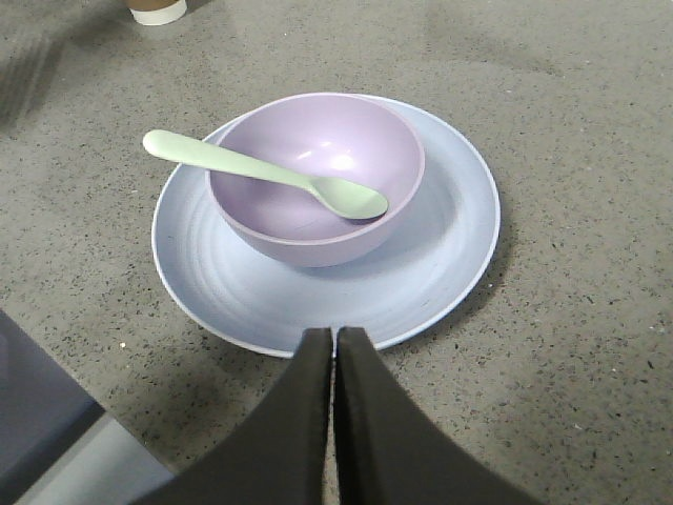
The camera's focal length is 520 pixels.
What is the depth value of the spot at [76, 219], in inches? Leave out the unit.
16.0
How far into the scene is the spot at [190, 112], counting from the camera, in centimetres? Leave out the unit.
47.6
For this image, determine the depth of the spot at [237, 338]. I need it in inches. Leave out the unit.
11.6
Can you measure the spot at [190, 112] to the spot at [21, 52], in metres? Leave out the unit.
0.234
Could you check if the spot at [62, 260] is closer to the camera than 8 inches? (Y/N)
N
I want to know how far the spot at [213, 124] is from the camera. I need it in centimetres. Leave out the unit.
46.3
